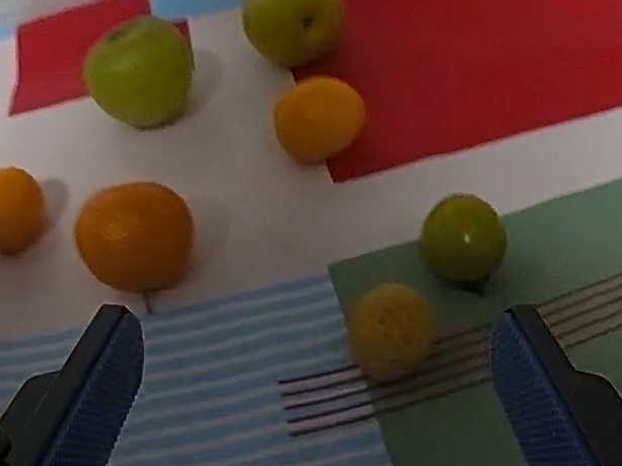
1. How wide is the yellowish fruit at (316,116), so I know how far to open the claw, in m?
0.036 m
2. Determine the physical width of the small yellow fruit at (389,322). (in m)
0.025 m
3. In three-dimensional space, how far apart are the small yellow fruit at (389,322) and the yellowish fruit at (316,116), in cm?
9.5 cm
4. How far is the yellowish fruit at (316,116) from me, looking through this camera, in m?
0.239 m
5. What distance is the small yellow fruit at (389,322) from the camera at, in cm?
16.8 cm
